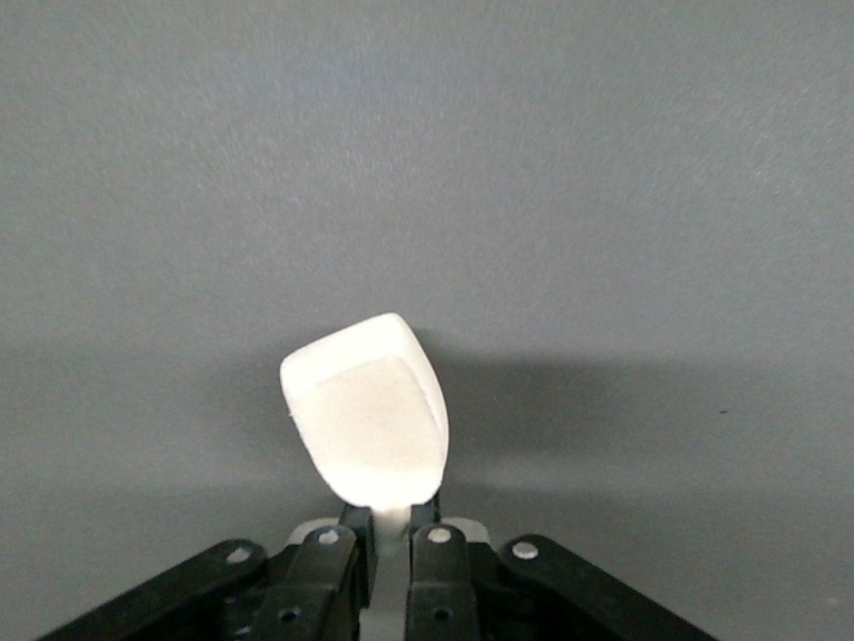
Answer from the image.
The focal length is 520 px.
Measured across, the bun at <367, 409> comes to 3.8cm.
